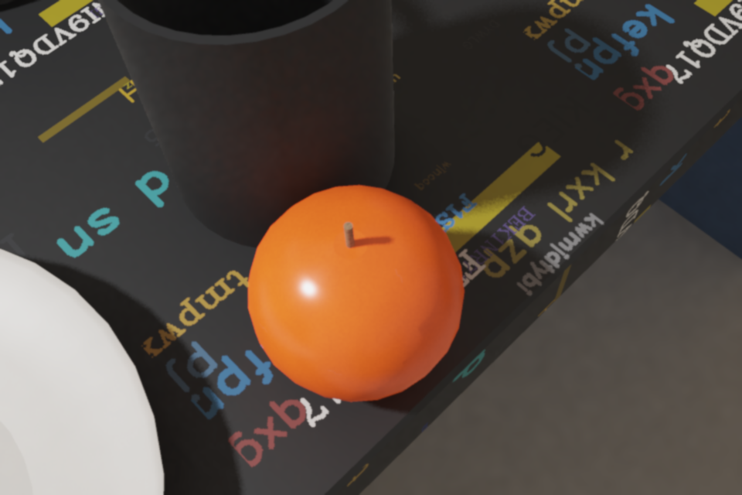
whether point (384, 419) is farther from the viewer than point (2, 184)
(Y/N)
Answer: N
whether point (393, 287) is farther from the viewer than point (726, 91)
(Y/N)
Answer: N
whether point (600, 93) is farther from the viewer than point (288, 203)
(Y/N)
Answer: Y
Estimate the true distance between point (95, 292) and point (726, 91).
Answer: 25.1 cm
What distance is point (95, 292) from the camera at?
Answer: 30.5 cm
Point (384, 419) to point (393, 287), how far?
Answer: 6.1 cm
